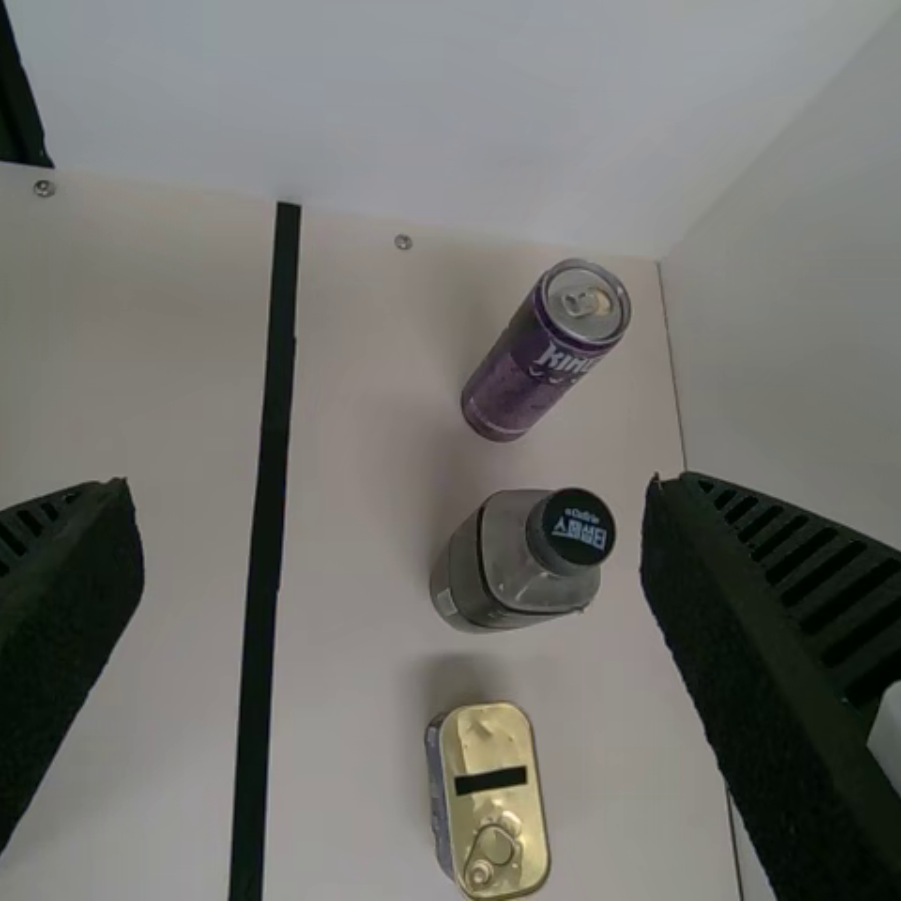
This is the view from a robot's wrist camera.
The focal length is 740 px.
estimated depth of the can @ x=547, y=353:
16.5 in
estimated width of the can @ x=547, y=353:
2.1 in
